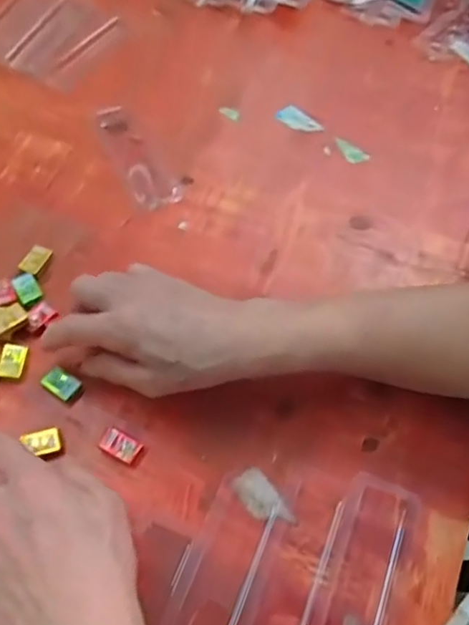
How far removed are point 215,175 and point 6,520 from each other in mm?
347

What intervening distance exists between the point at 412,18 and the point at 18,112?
1.425ft

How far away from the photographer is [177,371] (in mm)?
352

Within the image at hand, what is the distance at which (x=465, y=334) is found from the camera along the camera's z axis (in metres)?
0.36

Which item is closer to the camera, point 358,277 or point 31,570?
point 31,570

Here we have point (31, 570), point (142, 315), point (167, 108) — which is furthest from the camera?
point (167, 108)

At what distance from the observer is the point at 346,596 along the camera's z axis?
345 millimetres

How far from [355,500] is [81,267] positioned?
27.2 centimetres

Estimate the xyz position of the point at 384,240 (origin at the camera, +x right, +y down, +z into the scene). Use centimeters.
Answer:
(12.8, -6.2, 50.0)

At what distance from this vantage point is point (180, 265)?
1.540 ft

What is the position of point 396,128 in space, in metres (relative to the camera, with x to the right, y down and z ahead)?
(0.158, -0.179, 0.573)

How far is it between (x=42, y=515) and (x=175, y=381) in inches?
4.40

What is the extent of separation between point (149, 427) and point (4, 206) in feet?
0.79

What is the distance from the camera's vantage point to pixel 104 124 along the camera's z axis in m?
0.55

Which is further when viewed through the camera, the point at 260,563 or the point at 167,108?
the point at 167,108

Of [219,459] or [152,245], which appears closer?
[219,459]

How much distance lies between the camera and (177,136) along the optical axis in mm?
556

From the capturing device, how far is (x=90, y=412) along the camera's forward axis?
0.40 m

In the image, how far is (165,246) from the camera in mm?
474

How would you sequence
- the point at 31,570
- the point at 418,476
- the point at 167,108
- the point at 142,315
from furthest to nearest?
the point at 167,108, the point at 418,476, the point at 142,315, the point at 31,570

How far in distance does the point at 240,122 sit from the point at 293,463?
0.34 m

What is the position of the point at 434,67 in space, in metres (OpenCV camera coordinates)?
(0.210, -0.257, 0.620)

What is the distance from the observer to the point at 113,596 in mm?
264
